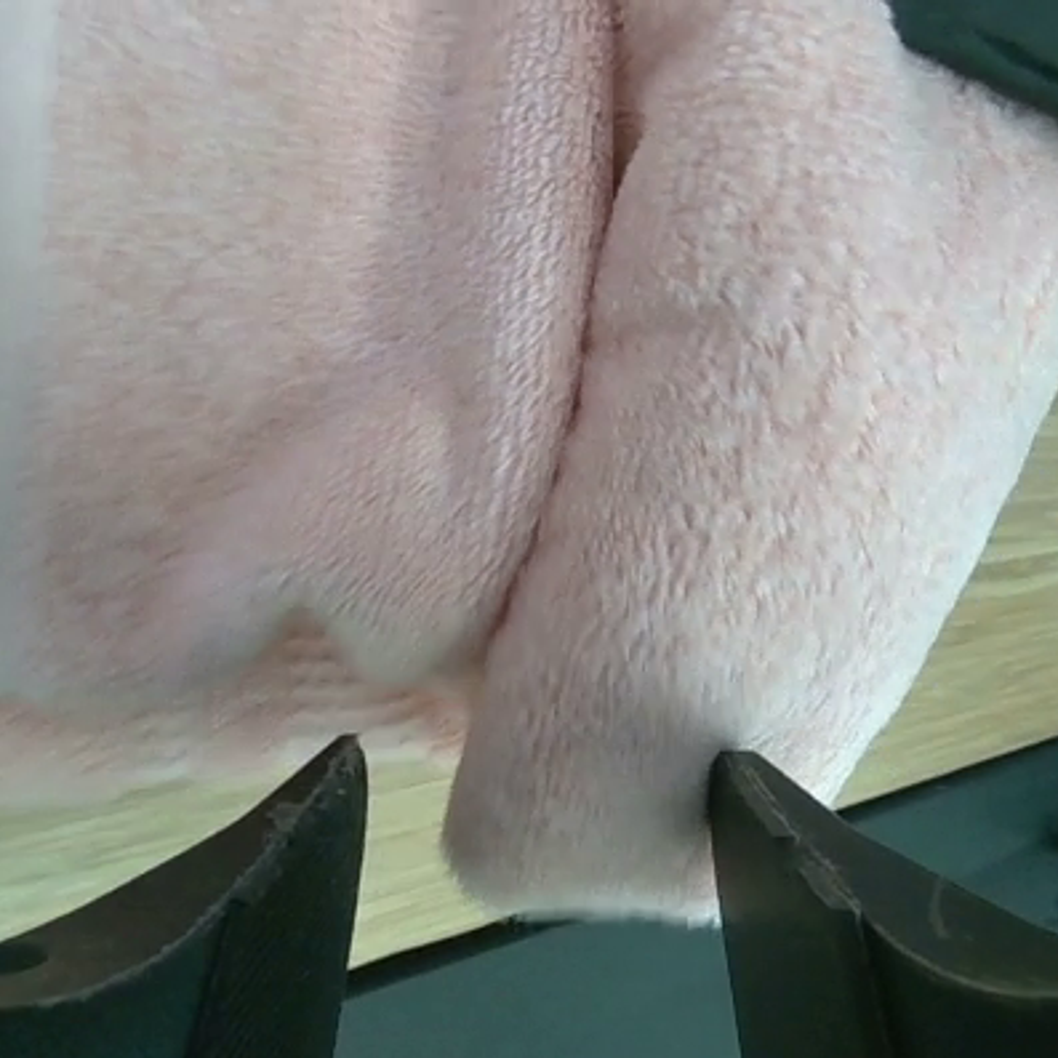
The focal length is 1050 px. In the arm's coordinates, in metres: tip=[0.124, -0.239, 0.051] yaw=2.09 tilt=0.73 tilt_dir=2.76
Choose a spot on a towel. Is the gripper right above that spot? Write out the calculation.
Towel: at (531, 393)
Where the gripper would land: (549, 773)
Offset right in the picture ≈ 0.009 m
Offset up in the picture ≈ 0.050 m
Picture right, in the arm's axes = (cos(yaw), sin(yaw)) = (cos(2.09), sin(2.09)) = (-0.496, 0.868)
Picture up, in the arm's axes = (-sin(yaw), cos(yaw)) = (-0.868, -0.496)
Move = offset right × picture right + offset up × picture up = 0.009 × (-0.496, 0.868) + 0.050 × (-0.868, -0.496) = (-0.048, -0.017) m
Target = tip + move = (0.124, -0.239) + (-0.048, -0.017) = (0.076, -0.256) m
Distance to move = √((-0.048)² + (-0.017)²) = 0.051 m
Lined up (within 0.02 m)? 0.051 ≥ 0.02, so no
